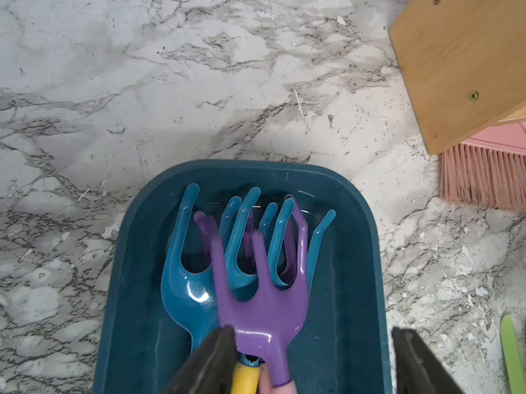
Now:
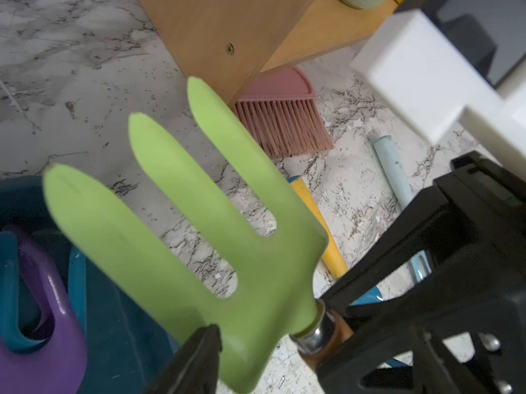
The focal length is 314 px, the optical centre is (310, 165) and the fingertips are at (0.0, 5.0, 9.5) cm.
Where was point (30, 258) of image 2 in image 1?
[295, 223]
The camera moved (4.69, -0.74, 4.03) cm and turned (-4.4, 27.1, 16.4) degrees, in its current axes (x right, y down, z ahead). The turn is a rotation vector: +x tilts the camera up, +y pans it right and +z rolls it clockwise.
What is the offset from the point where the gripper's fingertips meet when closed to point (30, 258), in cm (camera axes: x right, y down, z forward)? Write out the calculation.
Same point in image 1: (295, 223)
Lens distortion: small
Corrected for the turn = (295, 223) rotated by (4.4, -27.1, -16.4) degrees = (151, 230)
Disparity in x = 151 − 30 = 121 px
Pixels from centre = 151 − 310 = -159 px
Depth = (focal length × move right − pixels from centre × move ahead) / disparity = (314 × 4.69 − (-159) × 4.03) / 121 = (1472.66 − (-640.77)) / 121 = 2113.43 / 121 = 17.5 cm
Right of the camera ≈ -15.7 cm
Down from the camera ≈ 4.8 cm
Offset = (right, down, depth) − fingertips = (-15.7, 4.8, 17.5) − (0.0, 5.0, 9.5) = (-15.7, -0.2, 8.0) cm
Between the fingers? no
